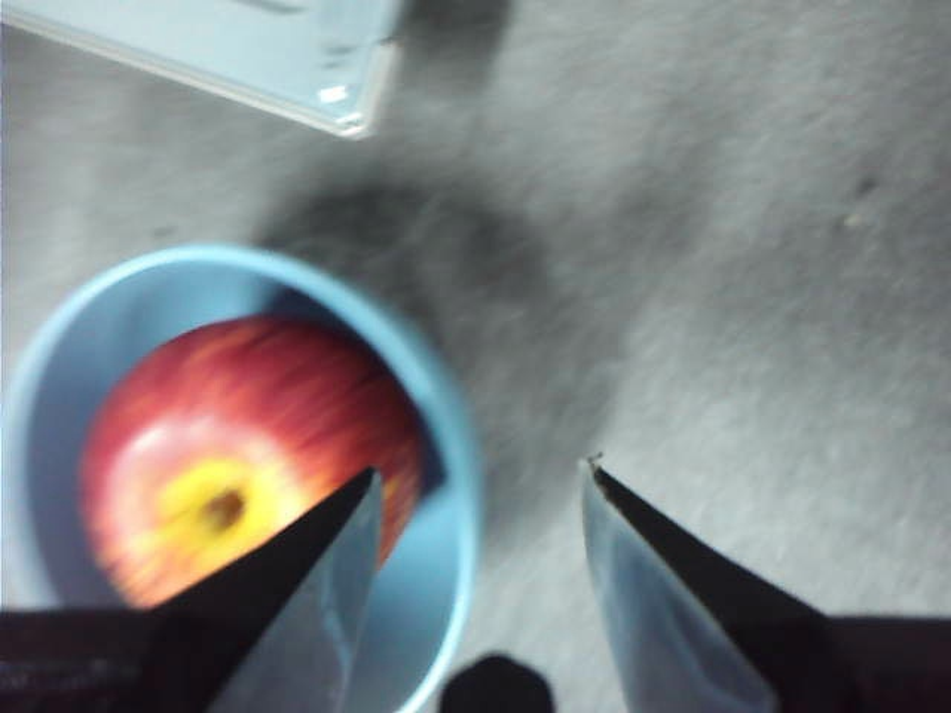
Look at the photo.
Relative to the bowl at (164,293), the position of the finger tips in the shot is lower.
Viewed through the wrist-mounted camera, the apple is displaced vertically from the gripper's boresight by 1.1 cm up.
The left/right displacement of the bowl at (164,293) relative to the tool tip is 7.6 cm left.
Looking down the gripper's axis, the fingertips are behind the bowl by 3.8 cm.
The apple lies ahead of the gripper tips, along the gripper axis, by 0.8 cm.
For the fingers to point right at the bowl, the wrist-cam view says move up.
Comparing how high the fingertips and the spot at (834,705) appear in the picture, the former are higher.
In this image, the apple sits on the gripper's left.
